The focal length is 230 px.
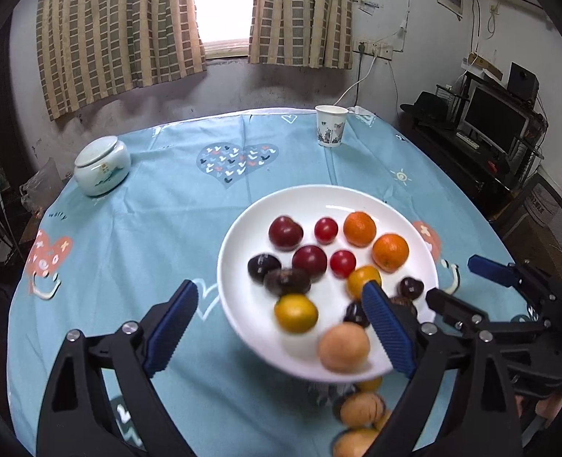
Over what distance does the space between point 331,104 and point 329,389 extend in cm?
120.3

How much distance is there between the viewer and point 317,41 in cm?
64.7

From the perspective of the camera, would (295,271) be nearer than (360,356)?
No

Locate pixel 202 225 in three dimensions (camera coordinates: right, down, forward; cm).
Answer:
(-11.1, -0.4, 30.6)

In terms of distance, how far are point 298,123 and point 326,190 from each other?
299 mm

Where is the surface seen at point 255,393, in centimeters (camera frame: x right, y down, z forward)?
(-2.4, 15.6, 17.1)

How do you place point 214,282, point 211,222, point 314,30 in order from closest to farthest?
1. point 214,282
2. point 211,222
3. point 314,30

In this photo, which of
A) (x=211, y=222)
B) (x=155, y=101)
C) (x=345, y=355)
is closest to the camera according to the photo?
(x=345, y=355)

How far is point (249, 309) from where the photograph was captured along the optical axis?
8.57 inches

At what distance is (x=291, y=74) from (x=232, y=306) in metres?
1.060

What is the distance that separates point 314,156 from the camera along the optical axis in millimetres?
431

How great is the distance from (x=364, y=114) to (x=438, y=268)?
51.8cm

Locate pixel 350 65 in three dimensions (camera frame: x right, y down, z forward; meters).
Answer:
(0.318, -0.732, 0.791)

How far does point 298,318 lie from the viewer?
7.43 inches

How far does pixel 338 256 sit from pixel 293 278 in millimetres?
67

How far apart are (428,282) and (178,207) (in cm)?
36.6

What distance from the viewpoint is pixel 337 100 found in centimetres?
102.0

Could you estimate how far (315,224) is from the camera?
0.277 meters

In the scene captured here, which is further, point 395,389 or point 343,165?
point 343,165

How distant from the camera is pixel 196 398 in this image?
0.525 ft

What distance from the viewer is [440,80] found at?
91.3 cm

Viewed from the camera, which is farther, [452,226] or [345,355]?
[452,226]

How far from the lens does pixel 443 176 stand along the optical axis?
1.318 ft
